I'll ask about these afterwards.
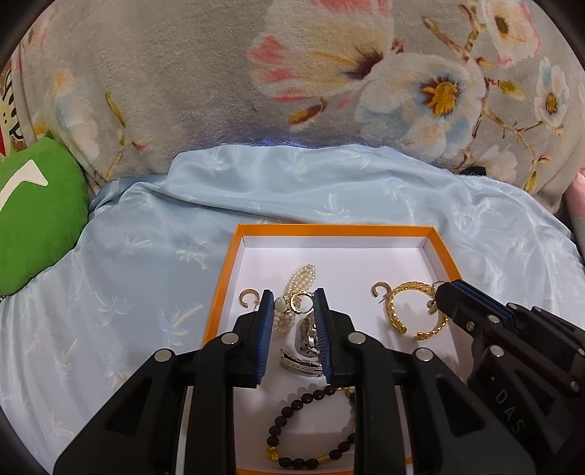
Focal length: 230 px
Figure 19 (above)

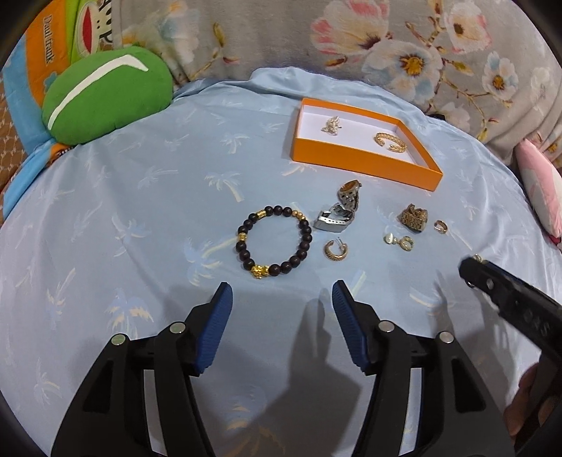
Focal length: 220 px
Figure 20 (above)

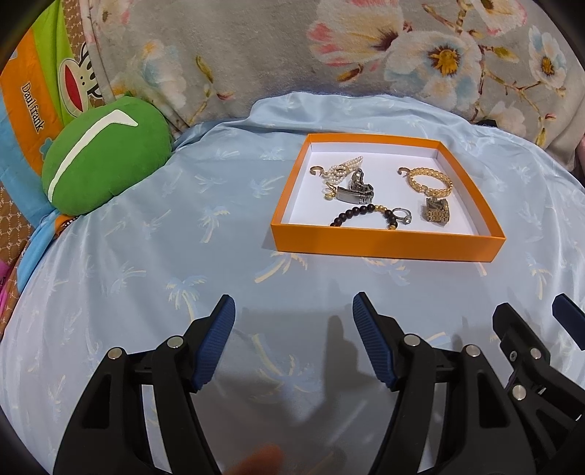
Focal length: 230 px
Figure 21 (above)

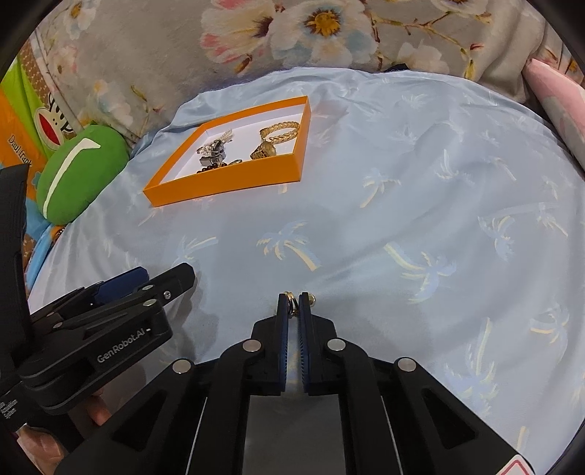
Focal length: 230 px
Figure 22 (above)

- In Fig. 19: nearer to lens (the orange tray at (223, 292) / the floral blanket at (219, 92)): orange tray
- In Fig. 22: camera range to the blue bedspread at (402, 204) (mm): 165
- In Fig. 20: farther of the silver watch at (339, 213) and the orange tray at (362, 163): orange tray
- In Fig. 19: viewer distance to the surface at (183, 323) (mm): 168
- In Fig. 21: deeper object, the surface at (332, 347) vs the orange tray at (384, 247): orange tray at (384, 247)
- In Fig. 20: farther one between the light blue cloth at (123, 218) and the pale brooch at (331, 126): pale brooch
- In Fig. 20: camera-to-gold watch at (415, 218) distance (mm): 185
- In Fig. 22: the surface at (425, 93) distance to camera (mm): 261
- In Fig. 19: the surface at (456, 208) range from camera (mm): 238
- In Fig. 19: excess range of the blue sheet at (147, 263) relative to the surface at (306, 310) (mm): 35
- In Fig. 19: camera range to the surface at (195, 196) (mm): 256
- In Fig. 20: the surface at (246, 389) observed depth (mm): 94
